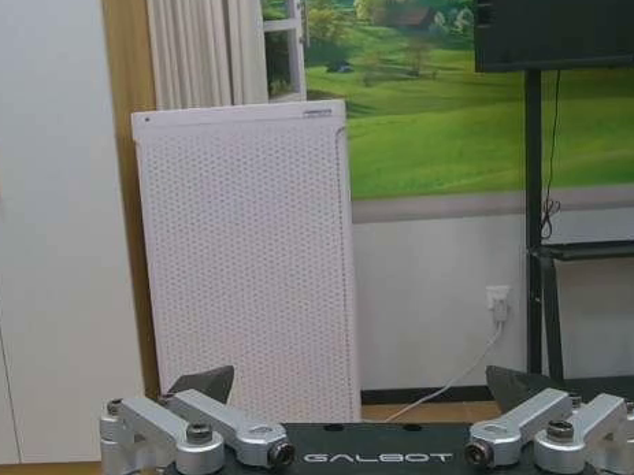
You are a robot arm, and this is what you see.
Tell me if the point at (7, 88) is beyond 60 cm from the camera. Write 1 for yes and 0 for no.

1

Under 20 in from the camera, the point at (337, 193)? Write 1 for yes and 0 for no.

0

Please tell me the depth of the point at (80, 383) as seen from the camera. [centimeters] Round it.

Maybe 155 cm.

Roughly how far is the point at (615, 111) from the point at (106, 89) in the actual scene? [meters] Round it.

1.63 m or so.

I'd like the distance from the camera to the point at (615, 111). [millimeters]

Around 1832 mm.

